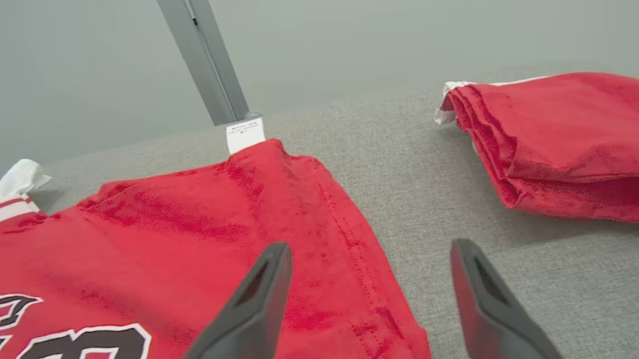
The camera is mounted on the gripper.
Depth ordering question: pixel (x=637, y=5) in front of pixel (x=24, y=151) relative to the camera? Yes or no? yes
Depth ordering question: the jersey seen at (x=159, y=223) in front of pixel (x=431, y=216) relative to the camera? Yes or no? no
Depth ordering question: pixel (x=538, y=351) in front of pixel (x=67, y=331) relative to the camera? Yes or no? yes
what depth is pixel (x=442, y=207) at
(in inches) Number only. 9.7
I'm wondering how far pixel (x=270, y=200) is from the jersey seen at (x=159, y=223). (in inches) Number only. 3.5
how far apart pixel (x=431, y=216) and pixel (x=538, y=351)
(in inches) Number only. 7.1
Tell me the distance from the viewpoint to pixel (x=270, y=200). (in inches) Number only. 9.7
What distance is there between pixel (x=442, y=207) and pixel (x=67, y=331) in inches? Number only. 8.9
